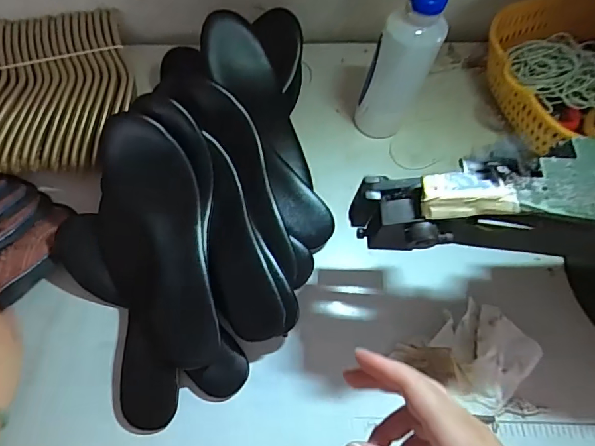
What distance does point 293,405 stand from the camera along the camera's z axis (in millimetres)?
421

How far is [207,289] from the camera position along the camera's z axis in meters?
0.41

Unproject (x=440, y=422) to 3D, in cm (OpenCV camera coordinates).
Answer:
(8.0, 11.5, 27.4)

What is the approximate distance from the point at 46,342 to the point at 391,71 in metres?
0.44

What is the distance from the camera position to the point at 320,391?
429 millimetres

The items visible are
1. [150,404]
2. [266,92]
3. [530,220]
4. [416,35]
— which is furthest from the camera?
[266,92]

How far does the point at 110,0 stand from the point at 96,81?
151 mm

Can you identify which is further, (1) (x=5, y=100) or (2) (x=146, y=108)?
(1) (x=5, y=100)

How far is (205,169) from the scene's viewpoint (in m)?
0.43

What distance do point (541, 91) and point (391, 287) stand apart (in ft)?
0.87

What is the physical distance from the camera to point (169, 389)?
0.40 metres

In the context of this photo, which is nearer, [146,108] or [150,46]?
[146,108]

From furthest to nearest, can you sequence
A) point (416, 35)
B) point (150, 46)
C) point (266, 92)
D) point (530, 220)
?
point (150, 46)
point (266, 92)
point (416, 35)
point (530, 220)

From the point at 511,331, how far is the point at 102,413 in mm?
390

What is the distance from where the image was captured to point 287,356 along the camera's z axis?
1.447 ft

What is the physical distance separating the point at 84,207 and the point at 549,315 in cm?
50.5

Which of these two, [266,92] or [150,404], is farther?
[266,92]

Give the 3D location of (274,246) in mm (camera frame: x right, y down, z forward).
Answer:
(-25, 24, 452)

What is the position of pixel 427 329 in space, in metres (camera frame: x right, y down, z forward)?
(0.121, 0.103, 0.459)

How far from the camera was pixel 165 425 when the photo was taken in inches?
15.70

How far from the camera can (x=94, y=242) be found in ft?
1.42

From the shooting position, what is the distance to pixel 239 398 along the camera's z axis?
1.370ft

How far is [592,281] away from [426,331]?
0.17 m
